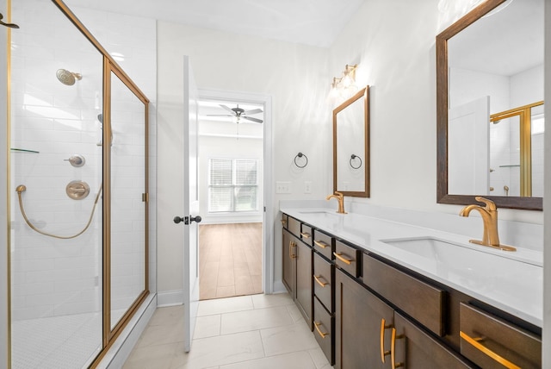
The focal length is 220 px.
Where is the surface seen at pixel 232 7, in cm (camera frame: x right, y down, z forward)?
(-36, -151, 186)

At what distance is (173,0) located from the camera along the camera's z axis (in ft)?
5.91

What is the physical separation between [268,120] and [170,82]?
0.99 metres

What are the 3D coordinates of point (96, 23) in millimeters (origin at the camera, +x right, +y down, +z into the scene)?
(-1568, -1409, 1906)

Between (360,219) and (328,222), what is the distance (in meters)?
0.31

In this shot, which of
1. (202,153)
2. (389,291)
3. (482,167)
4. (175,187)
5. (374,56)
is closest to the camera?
(389,291)

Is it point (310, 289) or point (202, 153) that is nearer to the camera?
point (310, 289)

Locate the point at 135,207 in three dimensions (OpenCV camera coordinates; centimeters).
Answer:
(-121, 20, 188)

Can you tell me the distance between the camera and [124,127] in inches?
67.6

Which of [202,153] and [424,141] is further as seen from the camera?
[202,153]

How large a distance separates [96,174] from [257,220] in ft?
16.5

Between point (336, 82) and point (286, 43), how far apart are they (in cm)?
70

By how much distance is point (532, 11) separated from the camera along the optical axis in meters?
0.84

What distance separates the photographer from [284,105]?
7.47ft

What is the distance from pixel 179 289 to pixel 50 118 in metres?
1.66

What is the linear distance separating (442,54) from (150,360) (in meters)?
2.49

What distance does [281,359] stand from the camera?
4.52ft

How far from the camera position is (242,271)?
2.80 m

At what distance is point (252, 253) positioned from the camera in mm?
3553

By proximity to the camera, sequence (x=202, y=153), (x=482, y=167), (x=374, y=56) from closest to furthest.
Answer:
(x=482, y=167) < (x=374, y=56) < (x=202, y=153)

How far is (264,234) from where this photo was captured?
2.26 m

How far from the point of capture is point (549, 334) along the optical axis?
0.31 meters

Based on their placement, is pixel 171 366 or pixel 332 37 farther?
pixel 332 37
